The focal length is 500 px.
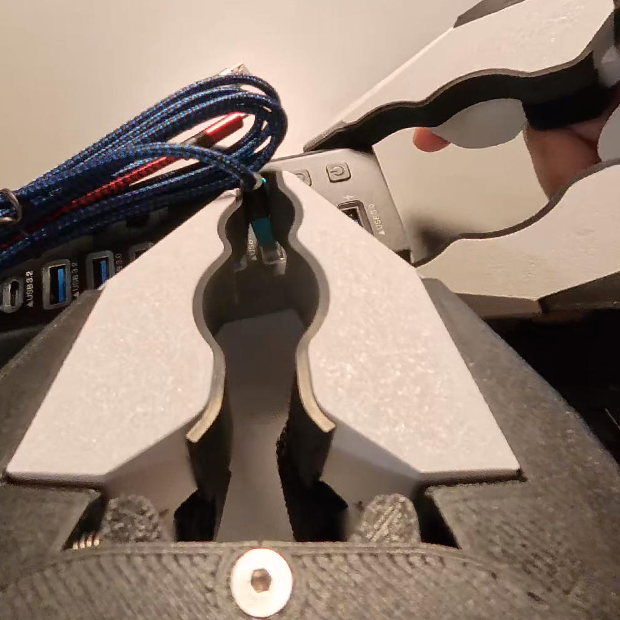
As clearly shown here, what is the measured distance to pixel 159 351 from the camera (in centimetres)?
8.1

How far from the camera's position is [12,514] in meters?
0.061

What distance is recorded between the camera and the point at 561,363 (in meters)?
0.176

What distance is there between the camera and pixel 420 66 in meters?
0.154

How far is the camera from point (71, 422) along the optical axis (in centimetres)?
7.0

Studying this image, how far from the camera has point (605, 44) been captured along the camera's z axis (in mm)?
140

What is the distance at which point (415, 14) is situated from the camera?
0.278 m

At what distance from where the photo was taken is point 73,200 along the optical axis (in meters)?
0.128
